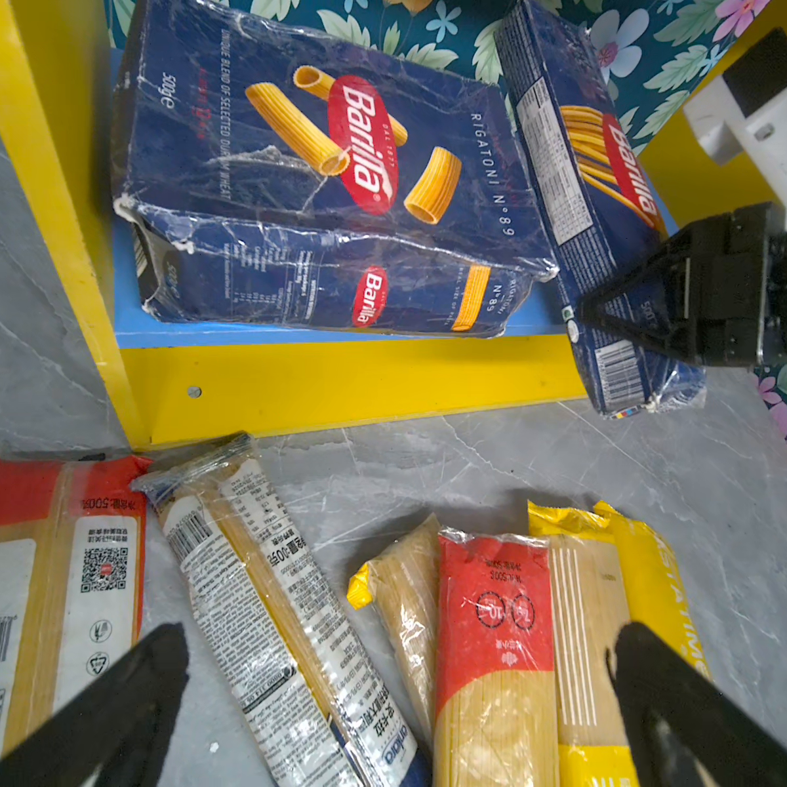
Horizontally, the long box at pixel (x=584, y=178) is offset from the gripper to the right.
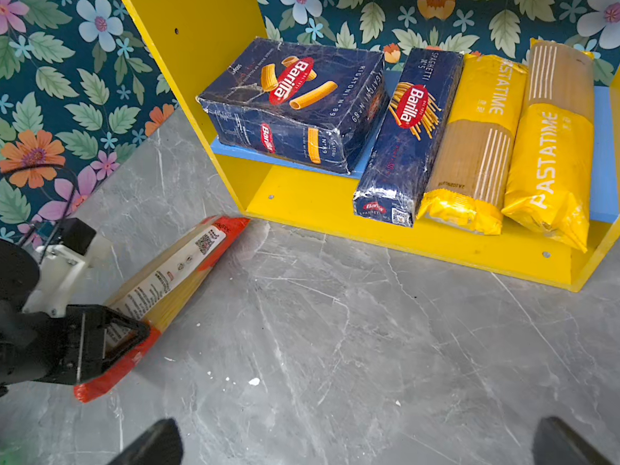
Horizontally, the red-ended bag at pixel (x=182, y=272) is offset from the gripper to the left.
